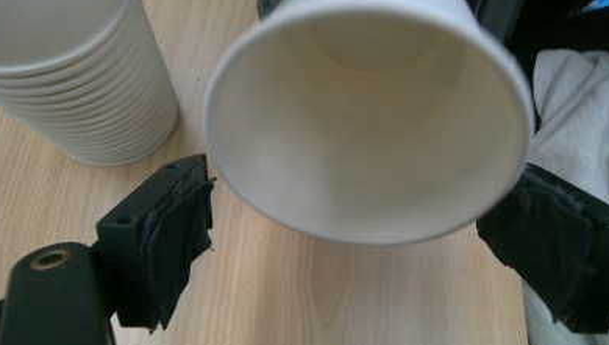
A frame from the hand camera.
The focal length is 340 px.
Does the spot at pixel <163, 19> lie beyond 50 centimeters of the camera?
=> No.
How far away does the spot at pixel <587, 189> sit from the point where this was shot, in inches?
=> Around 8.4 inches.
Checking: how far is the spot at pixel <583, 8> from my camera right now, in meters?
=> About 0.322 meters.
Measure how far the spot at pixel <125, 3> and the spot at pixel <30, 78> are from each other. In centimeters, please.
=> 4.0 centimeters
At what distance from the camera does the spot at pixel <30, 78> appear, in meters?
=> 0.112 meters from the camera.
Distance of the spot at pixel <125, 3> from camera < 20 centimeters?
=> Yes.
